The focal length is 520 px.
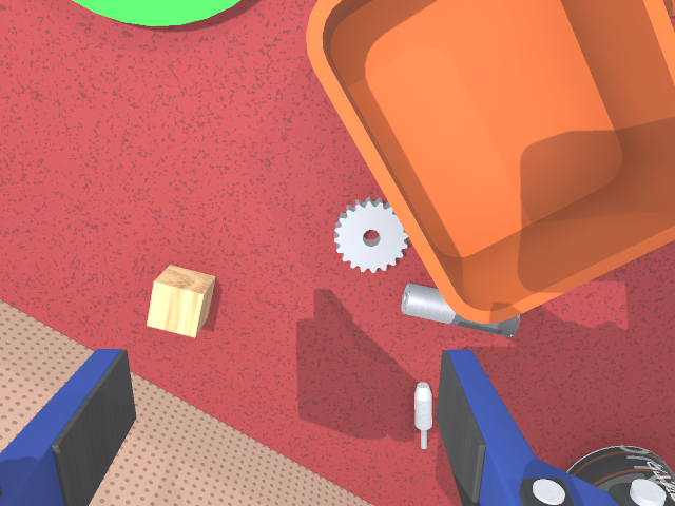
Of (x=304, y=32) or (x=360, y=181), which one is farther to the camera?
(x=360, y=181)

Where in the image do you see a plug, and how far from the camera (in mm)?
(423, 411), 325 mm

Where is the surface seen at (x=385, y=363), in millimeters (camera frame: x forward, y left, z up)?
(327, -30, -69)

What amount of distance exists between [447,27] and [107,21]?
0.565 ft

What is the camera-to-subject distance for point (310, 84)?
27.4 cm

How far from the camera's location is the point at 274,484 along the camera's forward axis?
0.82 metres

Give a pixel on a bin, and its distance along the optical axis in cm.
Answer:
(509, 135), 27.6 cm

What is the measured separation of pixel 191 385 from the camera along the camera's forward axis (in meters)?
0.34

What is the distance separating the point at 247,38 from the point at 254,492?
0.70 m

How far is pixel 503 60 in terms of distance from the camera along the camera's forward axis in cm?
26.4

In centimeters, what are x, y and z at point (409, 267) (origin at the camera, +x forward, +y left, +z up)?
(30.5, -4.2, -0.8)

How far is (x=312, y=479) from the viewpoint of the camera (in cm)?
88.1

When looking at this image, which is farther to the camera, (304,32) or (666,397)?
(666,397)

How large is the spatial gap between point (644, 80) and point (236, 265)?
0.22 metres

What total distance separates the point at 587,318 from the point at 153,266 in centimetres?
26.0

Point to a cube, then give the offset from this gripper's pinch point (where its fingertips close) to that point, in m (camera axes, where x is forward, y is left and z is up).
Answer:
(180, 300), offset (0.161, 0.073, 0.005)

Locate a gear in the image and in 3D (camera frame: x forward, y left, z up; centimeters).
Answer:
(367, 248), at (29.0, -1.7, 0.3)

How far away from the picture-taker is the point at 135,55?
27.2 cm

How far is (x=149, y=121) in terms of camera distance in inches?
11.13

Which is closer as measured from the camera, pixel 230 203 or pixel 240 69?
pixel 240 69

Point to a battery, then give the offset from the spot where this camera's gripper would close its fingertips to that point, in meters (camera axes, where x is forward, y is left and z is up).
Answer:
[439, 310], offset (0.168, -0.069, -0.001)

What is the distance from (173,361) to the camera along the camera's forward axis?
0.33 meters
